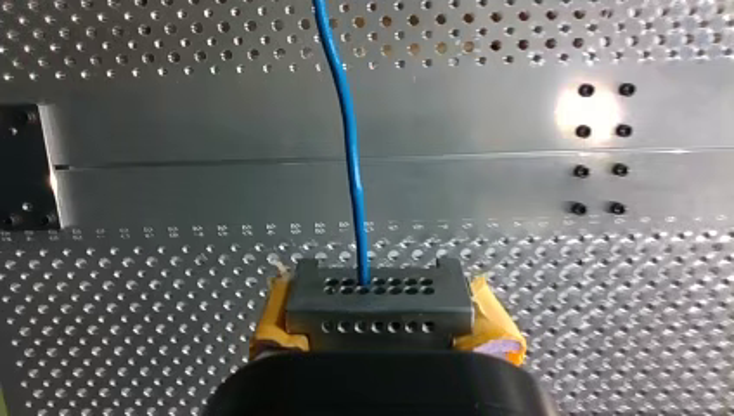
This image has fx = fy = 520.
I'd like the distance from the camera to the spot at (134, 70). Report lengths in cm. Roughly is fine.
40 cm.
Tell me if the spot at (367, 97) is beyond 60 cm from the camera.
No.
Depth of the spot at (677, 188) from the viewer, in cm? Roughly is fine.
41 cm.
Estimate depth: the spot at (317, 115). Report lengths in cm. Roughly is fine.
40 cm.
